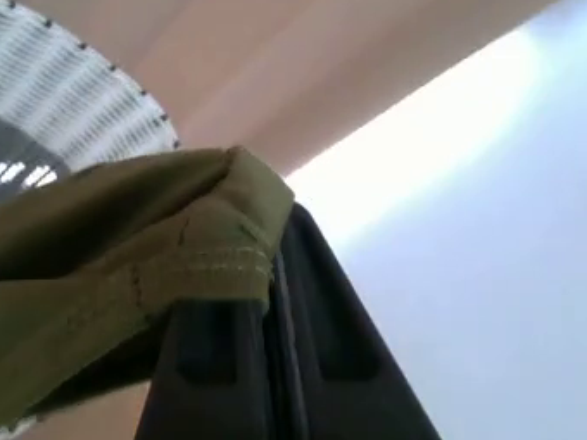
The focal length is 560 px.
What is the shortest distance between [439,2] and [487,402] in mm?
474

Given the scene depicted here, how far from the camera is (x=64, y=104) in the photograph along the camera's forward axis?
582mm

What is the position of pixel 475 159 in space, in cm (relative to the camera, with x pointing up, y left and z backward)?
(7.3, -21.8, -72.9)

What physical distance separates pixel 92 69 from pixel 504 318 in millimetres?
505

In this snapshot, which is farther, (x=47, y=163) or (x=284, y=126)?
(x=284, y=126)

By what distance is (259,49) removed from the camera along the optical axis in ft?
2.613

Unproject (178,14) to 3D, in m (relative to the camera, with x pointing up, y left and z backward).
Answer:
(0.279, 0.156, -0.760)

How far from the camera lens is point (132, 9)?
28.99 inches

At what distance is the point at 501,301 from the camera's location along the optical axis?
0.643 metres

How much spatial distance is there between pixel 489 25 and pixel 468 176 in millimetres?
193

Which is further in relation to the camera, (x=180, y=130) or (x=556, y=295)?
(x=180, y=130)

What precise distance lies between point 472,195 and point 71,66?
1.583ft

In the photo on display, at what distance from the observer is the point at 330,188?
86.8cm

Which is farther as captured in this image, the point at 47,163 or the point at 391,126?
the point at 391,126

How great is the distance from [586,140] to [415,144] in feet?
0.662

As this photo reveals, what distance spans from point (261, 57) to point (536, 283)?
0.454m

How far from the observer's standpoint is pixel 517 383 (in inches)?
23.67

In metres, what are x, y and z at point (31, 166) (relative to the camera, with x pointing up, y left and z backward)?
(0.062, 0.299, -0.616)

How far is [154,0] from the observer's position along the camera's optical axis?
740 millimetres

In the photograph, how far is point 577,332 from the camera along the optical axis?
1.939 ft

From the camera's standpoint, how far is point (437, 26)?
0.751m
